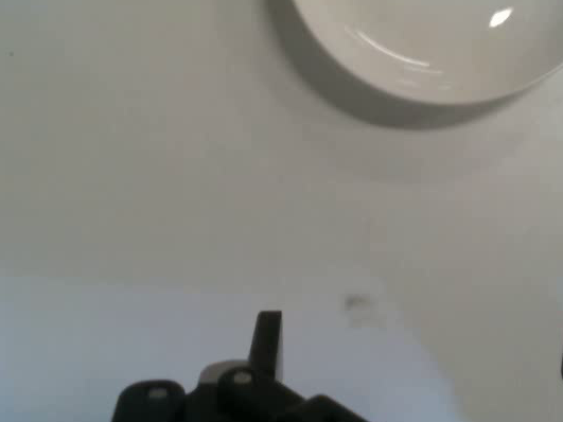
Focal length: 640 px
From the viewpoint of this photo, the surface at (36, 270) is 0.37 metres away.
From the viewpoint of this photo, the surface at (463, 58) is 0.35 metres away.
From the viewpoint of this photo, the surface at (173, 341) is 0.36 metres away.
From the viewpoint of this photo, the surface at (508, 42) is 0.35 metres away.
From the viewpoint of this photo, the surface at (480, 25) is 0.36 metres away.
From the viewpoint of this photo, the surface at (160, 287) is 0.37 metres away.
